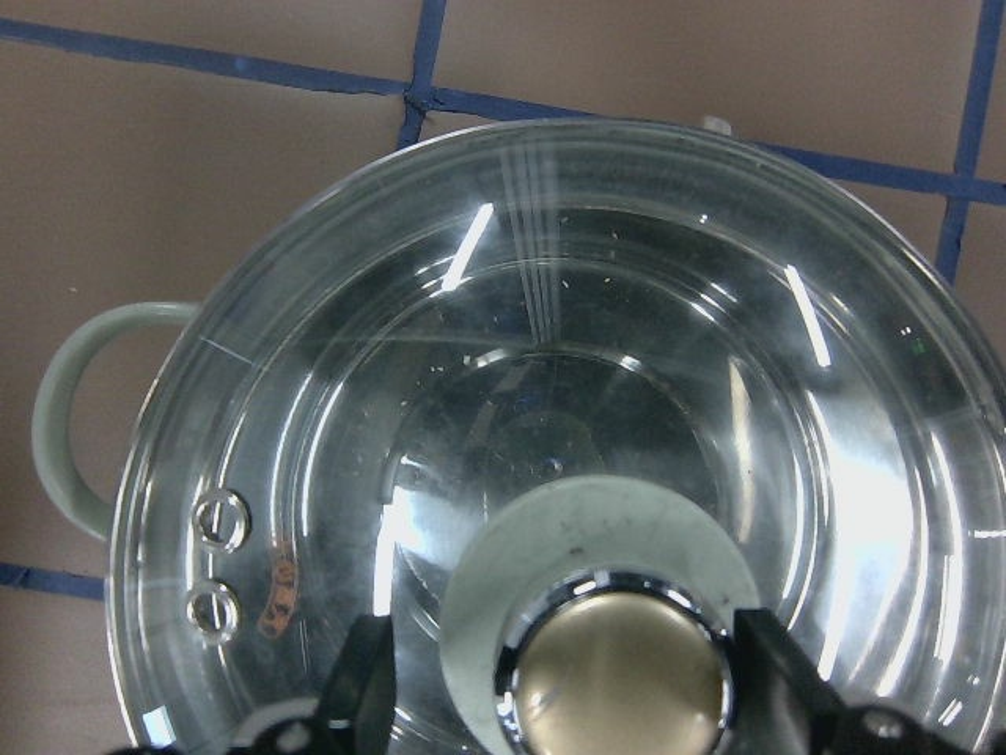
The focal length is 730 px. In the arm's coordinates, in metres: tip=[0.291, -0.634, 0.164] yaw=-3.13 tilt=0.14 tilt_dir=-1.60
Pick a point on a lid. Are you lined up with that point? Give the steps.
Lid: pixel (654, 315)
Spot straight below the gripper: (559, 640)
Offset right in the picture: about 0.041 m
Offset up in the picture: about 0.081 m
Picture right, in the arm's axes = (cos(yaw), sin(yaw)) = (cos(-3.13), sin(-3.13)) = (-1.000, -0.012)
Picture up, in the arm's axes = (-sin(yaw), cos(yaw)) = (0.012, -1.000)
Move = offset right * picture right + offset up * picture up = 0.041 * (-1.000, -0.012) + 0.081 * (0.012, -1.000) = (-0.040, -0.081) m
Goal = tip + move = (0.291, -0.634) + (-0.040, -0.081) = (0.251, -0.715) m
Length of the move = sqrt((-0.040)^2 + (-0.081)^2) = 0.090 m
Lined up (within 0.02 m)? 0.090 >= 0.02, so no
